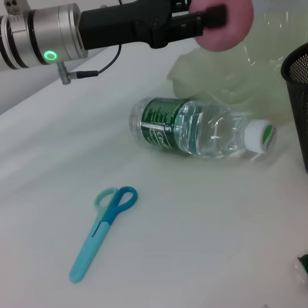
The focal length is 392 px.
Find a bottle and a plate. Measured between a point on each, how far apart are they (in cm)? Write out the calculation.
Bottle: at (202, 126), depth ≈ 40.6 cm
Plate: at (254, 74), depth ≈ 53.8 cm
Gap across the image ≈ 12.1 cm
Depth gap = 53.8 - 40.6 = 13.2 cm
Distance = sqrt(gap across the image^2 + depth gap^2) = sqrt(12.1^2 + 13.2^2) = 17.9 cm
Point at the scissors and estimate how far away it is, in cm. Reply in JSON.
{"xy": [102, 230], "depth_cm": 40.2}
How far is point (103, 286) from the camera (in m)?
0.352
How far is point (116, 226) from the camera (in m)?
0.409
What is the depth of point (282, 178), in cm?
36.9
